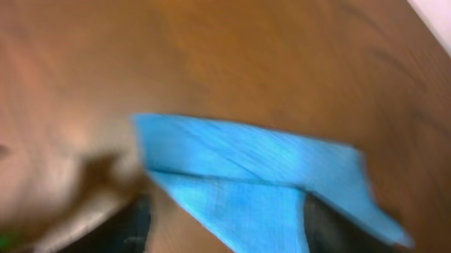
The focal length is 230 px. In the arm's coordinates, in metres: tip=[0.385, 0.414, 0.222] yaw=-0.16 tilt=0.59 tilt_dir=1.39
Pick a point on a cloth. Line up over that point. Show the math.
Cloth: pixel (237, 171)
Going straight down, the gripper lands at: (220, 176)
Offset right in the picture ≈ 0.022 m
Offset up in the picture ≈ 0.007 m
Picture right, in the arm's axes = (cos(yaw), sin(yaw)) = (cos(-0.16), sin(-0.16)) = (0.987, -0.159)
Picture up, in the arm's axes = (-sin(yaw), cos(yaw)) = (0.159, 0.987)
Move = offset right × picture right + offset up × picture up = 0.022 × (0.987, -0.159) + 0.007 × (0.159, 0.987) = (0.023, 0.003) m
Goal = tip + move = (0.385, 0.414) + (0.023, 0.003) = (0.408, 0.417) m
Length of the move = √(0.023² + 0.003²) = 0.023 m
Lined up already (within 0.02 m)? 0.023 ≥ 0.02, so no
